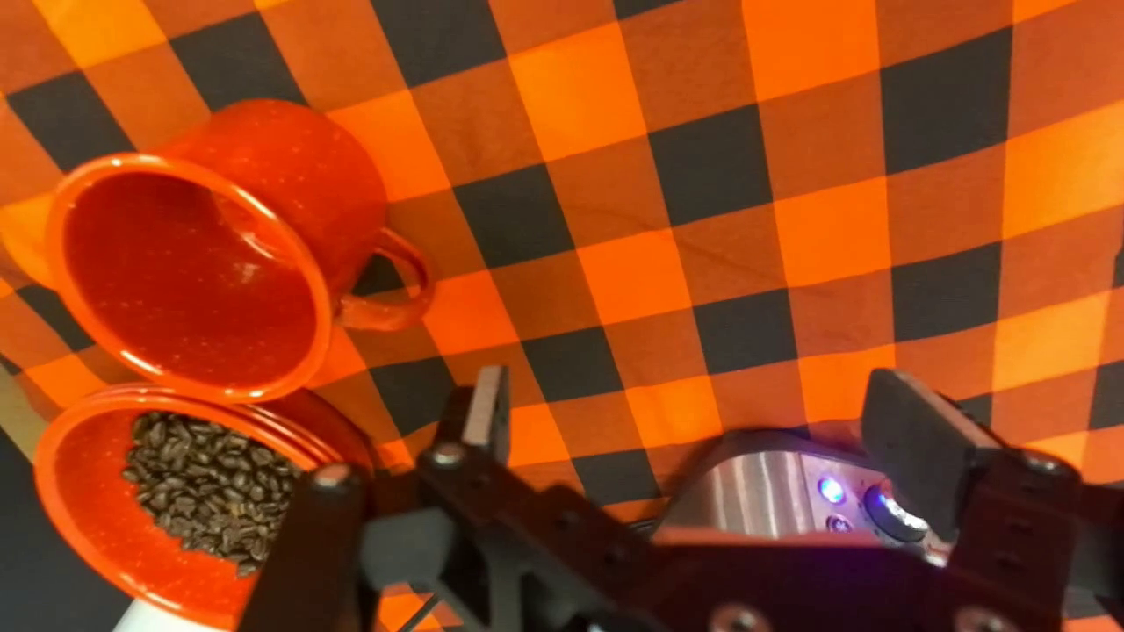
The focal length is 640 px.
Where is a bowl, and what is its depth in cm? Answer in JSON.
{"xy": [181, 580], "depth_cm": 34.5}
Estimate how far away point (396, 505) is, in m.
0.111
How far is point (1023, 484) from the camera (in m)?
0.107
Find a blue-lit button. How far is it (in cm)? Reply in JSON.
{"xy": [832, 492], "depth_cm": 28.1}
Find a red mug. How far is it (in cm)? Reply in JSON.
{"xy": [216, 233], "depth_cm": 27.5}
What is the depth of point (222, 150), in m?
0.203
